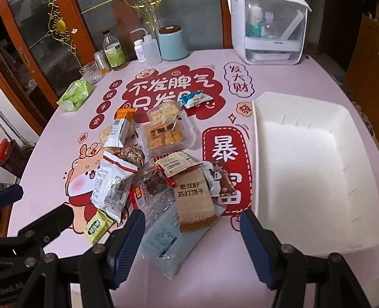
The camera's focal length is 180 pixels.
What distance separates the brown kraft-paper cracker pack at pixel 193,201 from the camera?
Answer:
That's 0.285 m.
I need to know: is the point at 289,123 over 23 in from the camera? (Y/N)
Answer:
N
